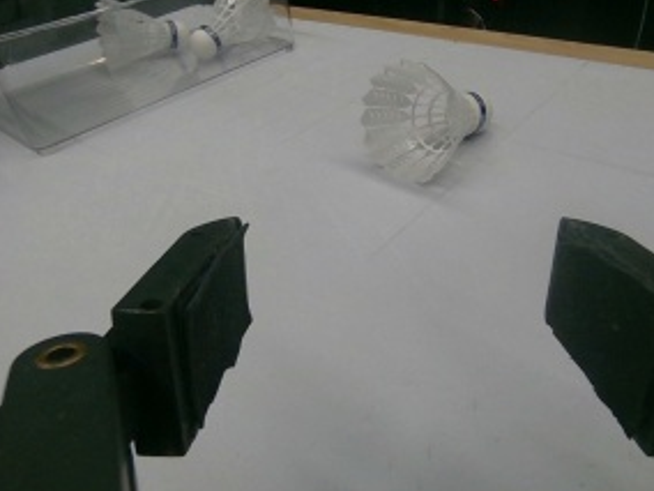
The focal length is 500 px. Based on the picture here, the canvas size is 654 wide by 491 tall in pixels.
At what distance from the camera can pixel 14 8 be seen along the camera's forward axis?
425 mm

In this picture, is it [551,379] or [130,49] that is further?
[130,49]

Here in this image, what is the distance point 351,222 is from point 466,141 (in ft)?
0.34

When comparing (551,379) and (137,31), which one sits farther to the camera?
(137,31)

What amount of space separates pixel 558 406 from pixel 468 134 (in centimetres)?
19.0

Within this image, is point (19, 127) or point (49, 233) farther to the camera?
point (19, 127)

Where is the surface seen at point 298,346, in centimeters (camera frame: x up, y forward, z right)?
(-3.8, 19.1, -1.1)

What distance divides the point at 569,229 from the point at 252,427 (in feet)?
0.39

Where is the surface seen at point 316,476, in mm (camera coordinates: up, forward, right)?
(-69, 151, -3)

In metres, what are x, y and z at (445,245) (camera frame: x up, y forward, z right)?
(0.000, 0.226, 0.054)

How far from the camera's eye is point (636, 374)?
0.251 ft

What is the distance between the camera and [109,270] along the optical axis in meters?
0.24

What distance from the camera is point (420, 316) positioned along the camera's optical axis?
194 millimetres

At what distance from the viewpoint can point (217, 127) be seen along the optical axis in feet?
1.16

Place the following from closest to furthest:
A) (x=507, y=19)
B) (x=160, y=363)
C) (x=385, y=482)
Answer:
(x=160, y=363), (x=385, y=482), (x=507, y=19)

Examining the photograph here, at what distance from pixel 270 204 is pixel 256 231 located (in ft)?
0.08

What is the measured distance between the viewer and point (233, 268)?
0.301 ft

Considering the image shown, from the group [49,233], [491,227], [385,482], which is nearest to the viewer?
[385,482]

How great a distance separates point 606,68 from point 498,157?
0.16m

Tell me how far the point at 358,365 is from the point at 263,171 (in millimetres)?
154

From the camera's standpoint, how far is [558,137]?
0.29 m

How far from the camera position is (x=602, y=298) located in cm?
8.4

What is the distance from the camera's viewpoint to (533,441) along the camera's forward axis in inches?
5.88
